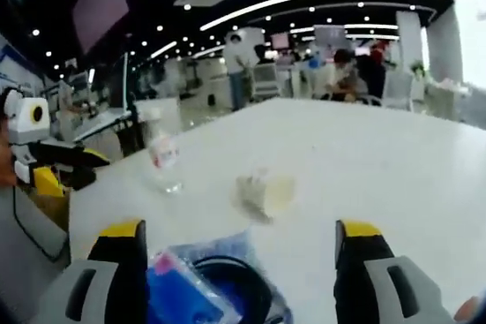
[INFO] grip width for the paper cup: 5.9 cm.
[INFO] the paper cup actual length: 9.4 cm.
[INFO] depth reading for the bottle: 33.7 cm.
